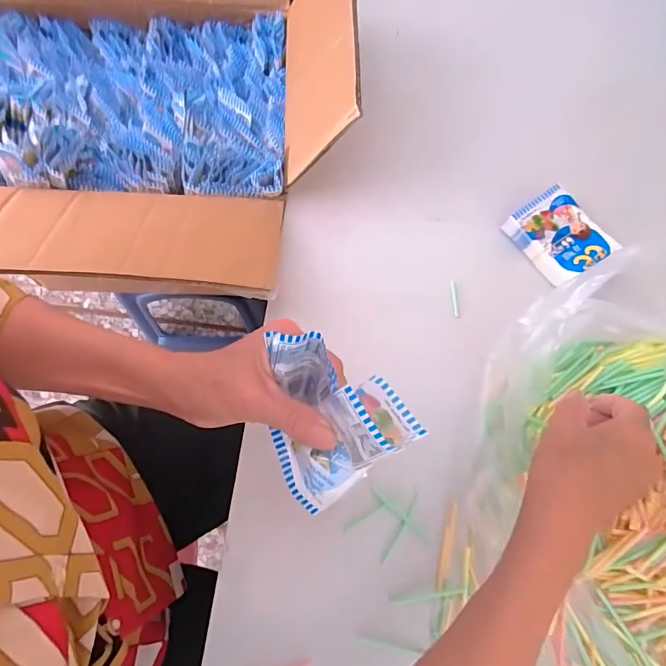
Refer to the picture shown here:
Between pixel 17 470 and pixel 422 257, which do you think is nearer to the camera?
pixel 17 470

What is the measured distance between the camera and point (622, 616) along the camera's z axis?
0.351 m

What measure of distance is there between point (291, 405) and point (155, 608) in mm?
263

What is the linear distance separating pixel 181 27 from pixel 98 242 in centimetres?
33.9

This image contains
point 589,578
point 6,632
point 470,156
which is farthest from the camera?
point 470,156

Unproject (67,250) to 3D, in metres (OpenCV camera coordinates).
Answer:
(-0.227, -0.071, 0.379)

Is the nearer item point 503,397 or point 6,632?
point 6,632

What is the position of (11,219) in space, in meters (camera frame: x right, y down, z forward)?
(-0.294, -0.103, 0.406)

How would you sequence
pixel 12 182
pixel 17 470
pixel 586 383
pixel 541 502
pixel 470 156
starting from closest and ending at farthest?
pixel 17 470
pixel 541 502
pixel 586 383
pixel 12 182
pixel 470 156

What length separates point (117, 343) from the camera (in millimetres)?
301

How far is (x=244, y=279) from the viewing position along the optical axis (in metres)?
0.372

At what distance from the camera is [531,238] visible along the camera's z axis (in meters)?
0.439

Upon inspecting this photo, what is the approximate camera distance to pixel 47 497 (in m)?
0.245

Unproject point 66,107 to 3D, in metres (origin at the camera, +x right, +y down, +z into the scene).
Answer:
(-0.285, -0.241, 0.476)

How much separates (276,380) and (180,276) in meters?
0.150

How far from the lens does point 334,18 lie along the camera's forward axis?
1.361 feet

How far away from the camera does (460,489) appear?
365 mm

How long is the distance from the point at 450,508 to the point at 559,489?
0.116 meters

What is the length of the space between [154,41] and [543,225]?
1.672 feet

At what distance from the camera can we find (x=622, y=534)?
36.4 centimetres

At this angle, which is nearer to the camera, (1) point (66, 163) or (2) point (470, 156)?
(1) point (66, 163)

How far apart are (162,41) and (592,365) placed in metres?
0.613

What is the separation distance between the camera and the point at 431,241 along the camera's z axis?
47.0cm
